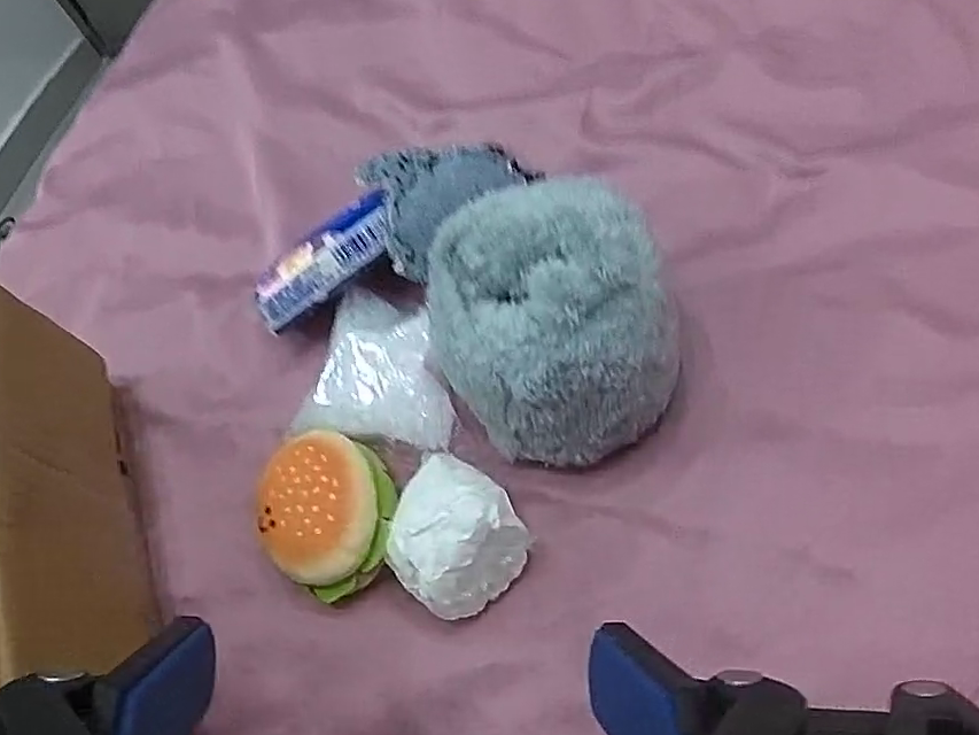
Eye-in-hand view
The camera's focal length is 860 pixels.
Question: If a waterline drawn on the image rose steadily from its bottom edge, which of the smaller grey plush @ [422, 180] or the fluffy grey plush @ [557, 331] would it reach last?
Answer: The smaller grey plush

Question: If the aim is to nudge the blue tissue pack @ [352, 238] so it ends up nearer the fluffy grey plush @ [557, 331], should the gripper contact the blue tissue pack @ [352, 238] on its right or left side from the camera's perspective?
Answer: Left

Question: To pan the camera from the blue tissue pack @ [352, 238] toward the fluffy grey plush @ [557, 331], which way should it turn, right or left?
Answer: Right

